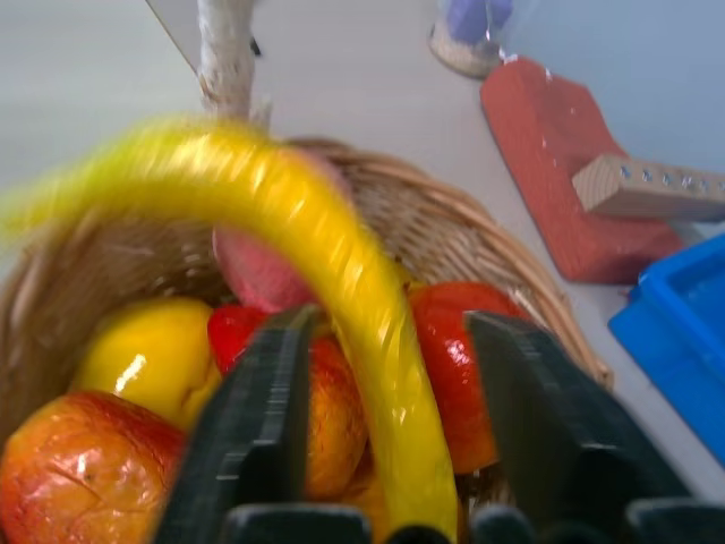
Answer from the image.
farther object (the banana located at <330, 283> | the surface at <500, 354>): The banana located at <330, 283>.
